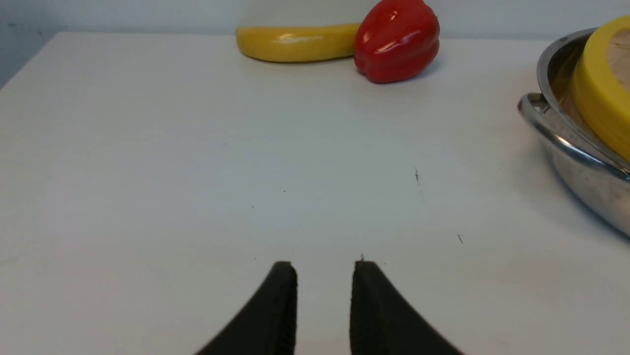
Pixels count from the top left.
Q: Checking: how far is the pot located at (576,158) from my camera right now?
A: 26.8 cm.
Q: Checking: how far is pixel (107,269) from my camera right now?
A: 28.8 cm.
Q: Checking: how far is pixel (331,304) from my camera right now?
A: 27.4 cm.
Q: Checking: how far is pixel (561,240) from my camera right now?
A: 31.5 cm.
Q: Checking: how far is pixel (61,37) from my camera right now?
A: 52.6 cm.
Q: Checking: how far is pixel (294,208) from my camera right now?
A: 33.2 cm.
